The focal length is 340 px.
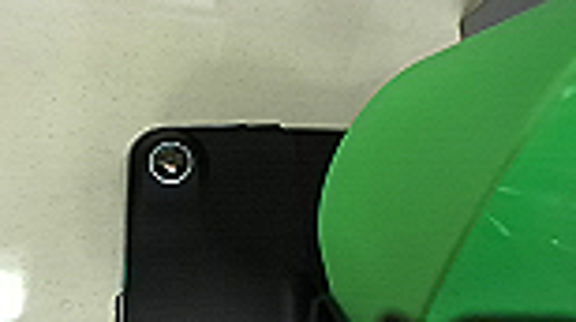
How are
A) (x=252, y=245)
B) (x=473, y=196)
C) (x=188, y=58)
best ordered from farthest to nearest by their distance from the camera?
(x=188, y=58)
(x=252, y=245)
(x=473, y=196)

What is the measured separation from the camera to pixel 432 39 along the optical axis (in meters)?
1.002

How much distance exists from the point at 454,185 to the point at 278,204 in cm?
36.0

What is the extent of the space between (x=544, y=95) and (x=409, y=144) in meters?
0.045

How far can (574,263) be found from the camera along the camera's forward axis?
17.0 cm

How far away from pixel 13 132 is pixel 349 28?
81.2 centimetres

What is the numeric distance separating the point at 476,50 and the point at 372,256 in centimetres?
9.1

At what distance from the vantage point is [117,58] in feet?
2.363

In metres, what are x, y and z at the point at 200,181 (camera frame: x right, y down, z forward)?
(-0.115, 0.027, 0.442)

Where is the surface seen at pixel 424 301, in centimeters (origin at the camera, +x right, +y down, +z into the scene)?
(4.4, 4.5, 10.9)

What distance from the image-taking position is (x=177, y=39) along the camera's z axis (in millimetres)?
767

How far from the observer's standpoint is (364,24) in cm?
94.1

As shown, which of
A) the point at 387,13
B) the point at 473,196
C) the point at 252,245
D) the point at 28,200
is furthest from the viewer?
the point at 387,13

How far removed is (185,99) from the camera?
29.35 inches

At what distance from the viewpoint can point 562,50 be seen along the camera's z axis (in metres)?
0.100

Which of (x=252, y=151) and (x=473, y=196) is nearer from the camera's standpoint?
(x=473, y=196)

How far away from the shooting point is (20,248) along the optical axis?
621mm

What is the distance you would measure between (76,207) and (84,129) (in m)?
0.159

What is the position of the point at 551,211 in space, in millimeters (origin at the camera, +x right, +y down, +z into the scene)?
(135, 26, 177)

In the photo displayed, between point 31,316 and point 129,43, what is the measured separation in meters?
0.569

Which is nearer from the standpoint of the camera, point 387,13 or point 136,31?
point 136,31

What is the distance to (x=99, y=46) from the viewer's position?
714 mm

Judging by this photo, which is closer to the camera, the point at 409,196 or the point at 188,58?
the point at 409,196
